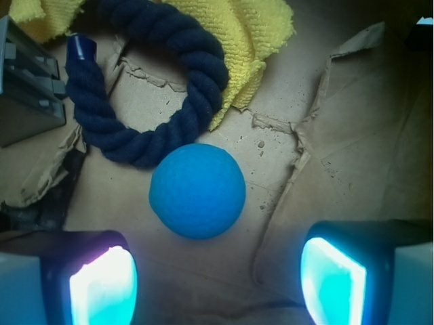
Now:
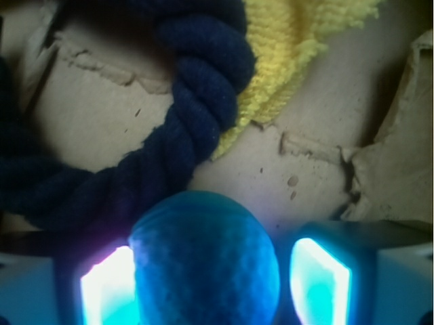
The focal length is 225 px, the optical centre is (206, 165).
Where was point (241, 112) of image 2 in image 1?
[224, 100]
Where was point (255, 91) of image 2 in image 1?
[231, 88]
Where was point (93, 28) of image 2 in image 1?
[143, 55]
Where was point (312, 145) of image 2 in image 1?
[272, 121]
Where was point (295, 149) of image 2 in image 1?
[261, 124]
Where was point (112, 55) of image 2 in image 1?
[154, 71]
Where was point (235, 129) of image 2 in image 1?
[222, 110]
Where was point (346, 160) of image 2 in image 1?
[293, 129]
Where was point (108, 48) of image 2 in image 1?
[152, 67]
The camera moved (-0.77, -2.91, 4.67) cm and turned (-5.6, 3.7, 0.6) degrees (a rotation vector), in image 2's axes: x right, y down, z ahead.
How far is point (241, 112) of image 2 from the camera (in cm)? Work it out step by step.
In image 1: (224, 100)
Lens distortion: small
Without the rotation = (224, 100) rotated by (5.6, -3.7, -0.6) degrees = (209, 76)
Disparity in y = 76 - 112 = -36 px
Pixels from centre = 76 - 165 = -89 px
Depth = (focal length · move down - pixels from centre · move ahead) / disparity = (225 · (-2.91) - (-89) · 4.67) / (-36) = (-654.75 - (-415.63)) / (-36) = -239.12 / (-36) = 6.6 cm
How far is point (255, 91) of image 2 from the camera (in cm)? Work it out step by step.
In image 1: (231, 88)
Lens distortion: small
Without the rotation = (231, 88) rotated by (5.6, -3.7, -0.6) degrees = (216, 63)
Disparity in x = 216 - 255 = -39 px
Pixels from centre = 216 - 206 = 10 px
Depth = (focal length · move right - pixels from centre · move ahead) / disparity = (225 · (-0.77) - 10 · 4.67) / (-39) = (-173.25 - 46.7) / (-39) = -219.95 / (-39) = 5.6 cm
